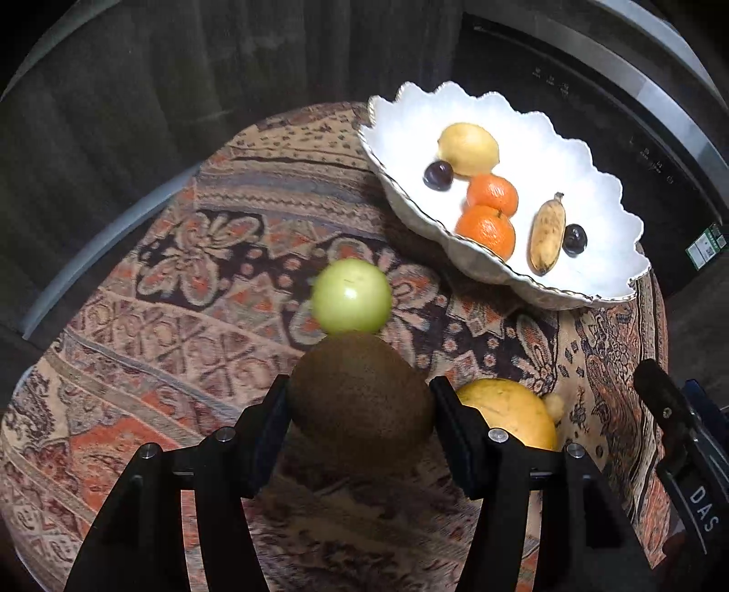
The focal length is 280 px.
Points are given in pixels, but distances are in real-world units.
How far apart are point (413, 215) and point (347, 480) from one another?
0.156 metres

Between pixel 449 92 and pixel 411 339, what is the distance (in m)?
0.278

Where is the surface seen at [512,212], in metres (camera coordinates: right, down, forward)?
(0.119, -0.076, 0.189)

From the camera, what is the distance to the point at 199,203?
0.730 ft

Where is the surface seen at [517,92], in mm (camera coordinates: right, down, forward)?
(273, -379, 319)

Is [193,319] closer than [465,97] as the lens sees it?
Yes

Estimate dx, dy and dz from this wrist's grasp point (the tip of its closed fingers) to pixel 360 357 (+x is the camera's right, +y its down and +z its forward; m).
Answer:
(0.000, -0.018, -0.036)

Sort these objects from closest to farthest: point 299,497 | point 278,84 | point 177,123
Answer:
point 299,497 < point 177,123 < point 278,84

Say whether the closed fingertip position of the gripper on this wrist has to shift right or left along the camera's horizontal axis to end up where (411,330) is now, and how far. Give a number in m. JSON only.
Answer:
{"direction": "right", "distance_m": 0.033}

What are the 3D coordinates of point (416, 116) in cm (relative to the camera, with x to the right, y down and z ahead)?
(5.6, -19.5, 22.9)

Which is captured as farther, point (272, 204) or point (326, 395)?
point (272, 204)

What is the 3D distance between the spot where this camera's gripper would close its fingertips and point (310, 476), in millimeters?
66

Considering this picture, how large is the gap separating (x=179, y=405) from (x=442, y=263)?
0.213 meters

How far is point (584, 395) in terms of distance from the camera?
15.7 centimetres

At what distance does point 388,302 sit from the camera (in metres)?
0.157

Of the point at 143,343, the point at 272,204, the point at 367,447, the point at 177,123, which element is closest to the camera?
the point at 367,447

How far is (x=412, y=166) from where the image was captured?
0.754 feet

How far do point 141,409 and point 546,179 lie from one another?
43.1 cm

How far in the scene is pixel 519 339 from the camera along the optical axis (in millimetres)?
179

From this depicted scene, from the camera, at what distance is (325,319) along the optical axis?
0.509 ft

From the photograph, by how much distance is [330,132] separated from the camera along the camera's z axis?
0.919ft

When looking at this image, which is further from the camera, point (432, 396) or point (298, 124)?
point (298, 124)

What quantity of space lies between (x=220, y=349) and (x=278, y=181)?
163 mm

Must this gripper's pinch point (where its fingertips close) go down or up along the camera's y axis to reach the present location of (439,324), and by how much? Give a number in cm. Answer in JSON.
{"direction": "up", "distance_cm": 2.5}

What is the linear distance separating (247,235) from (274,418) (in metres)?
0.168

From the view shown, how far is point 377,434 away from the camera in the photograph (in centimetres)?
8.6

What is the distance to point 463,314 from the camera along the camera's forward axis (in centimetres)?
18.7
